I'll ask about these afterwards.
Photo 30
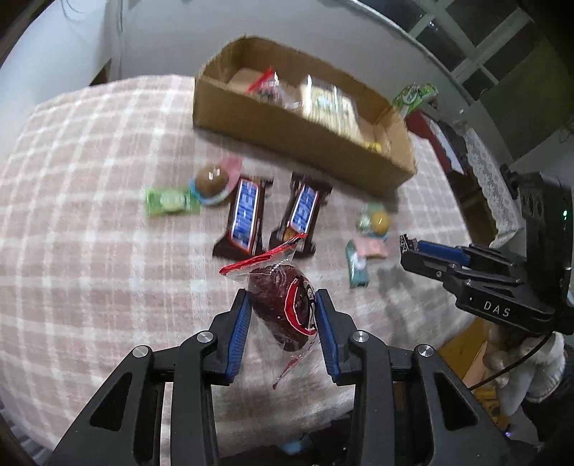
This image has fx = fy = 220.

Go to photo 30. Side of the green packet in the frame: left.
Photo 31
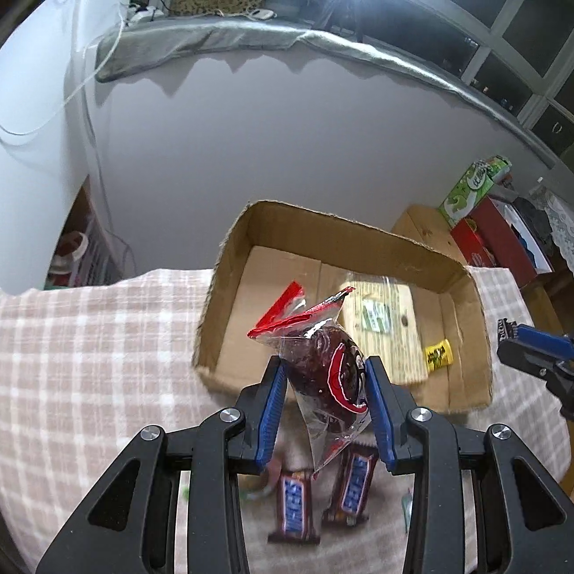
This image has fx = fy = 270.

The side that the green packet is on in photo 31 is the right.
